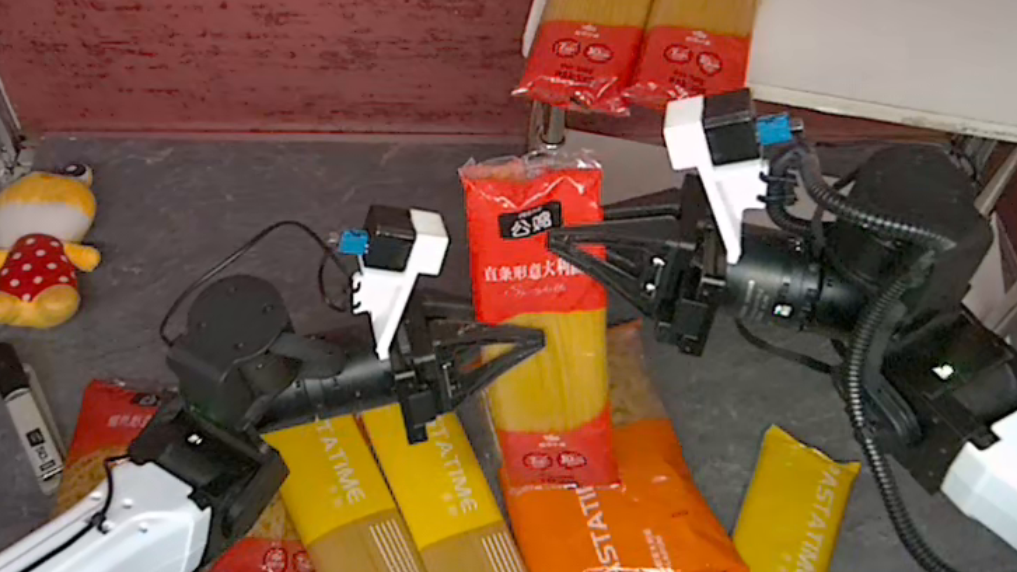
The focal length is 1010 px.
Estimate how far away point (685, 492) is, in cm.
92.0
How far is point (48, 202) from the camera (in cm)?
106.8
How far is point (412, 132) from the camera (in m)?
1.264
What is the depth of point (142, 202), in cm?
117.8
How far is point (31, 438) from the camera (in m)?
0.937
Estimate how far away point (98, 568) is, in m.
0.520
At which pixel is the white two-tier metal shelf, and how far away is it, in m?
(975, 59), 1.327 m
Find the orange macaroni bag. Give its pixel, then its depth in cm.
(649, 533), 88.3 cm
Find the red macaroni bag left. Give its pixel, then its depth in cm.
(271, 555), 87.0 cm
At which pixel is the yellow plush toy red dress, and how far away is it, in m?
(38, 253), 1.044 m
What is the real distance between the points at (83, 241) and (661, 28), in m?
0.649
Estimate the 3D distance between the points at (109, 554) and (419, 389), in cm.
20.0
